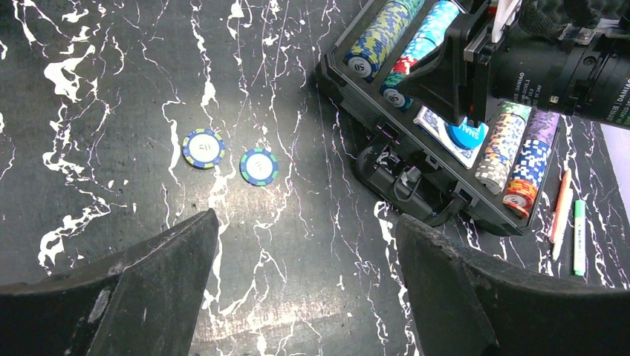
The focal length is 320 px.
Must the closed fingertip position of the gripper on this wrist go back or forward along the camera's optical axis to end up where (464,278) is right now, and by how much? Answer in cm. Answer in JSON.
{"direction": "back", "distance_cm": 6.6}

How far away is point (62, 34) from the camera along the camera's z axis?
29.1cm

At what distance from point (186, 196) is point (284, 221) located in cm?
10.1

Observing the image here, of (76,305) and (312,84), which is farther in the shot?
(312,84)

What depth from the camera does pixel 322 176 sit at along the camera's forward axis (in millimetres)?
363

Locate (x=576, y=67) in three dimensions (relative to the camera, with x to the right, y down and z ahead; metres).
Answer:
(0.171, -0.073, 0.202)

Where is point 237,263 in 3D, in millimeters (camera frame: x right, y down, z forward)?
(-69, 80, 310)

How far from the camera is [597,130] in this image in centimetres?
59.9

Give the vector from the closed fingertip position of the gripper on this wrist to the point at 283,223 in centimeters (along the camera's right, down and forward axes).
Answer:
(-2.4, 2.6, 18.5)

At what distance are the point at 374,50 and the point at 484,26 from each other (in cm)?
13.3

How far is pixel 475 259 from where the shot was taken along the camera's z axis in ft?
0.298

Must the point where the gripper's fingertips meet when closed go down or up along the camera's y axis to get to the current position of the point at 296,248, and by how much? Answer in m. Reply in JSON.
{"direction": "down", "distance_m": 0.052}

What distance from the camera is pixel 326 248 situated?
13.69 inches

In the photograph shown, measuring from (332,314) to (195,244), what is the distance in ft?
0.830

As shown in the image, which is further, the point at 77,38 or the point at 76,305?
the point at 77,38

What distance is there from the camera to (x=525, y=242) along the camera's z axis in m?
0.467

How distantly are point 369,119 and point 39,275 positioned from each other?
339mm

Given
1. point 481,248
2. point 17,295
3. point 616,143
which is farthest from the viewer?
point 616,143

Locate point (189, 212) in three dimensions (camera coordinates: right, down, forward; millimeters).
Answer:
(-113, 30, 303)

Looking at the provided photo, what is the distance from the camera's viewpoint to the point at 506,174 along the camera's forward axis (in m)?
0.378

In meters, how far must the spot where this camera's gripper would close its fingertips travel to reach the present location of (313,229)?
0.201

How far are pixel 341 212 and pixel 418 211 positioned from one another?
0.095 metres

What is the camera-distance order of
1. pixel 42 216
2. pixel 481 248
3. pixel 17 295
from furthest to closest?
pixel 481 248
pixel 42 216
pixel 17 295

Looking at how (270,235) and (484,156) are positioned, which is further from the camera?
(484,156)

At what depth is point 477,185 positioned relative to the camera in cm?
37.9

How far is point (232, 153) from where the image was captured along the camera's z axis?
32.9 cm

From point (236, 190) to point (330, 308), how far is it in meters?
0.158
